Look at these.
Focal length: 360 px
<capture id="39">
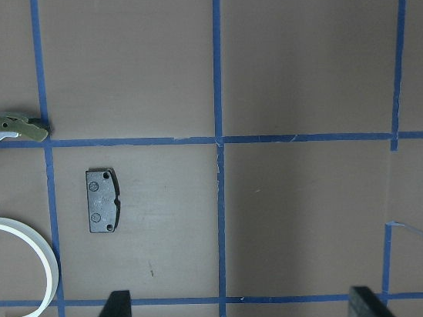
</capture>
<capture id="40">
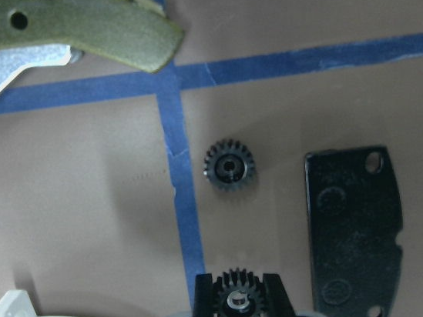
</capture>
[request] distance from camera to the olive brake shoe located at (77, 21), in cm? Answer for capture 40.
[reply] 12 cm
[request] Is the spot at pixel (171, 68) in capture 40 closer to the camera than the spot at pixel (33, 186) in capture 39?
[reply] yes
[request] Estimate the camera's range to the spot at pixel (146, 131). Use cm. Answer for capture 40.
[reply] 15 cm
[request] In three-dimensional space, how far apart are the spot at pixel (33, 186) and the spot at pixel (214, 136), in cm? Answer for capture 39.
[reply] 26 cm
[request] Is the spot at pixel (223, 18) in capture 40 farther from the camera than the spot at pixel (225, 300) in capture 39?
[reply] no
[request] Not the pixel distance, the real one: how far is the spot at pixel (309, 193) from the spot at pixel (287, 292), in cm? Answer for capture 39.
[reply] 15 cm
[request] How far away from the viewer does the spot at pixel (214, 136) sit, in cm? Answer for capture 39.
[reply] 49 cm
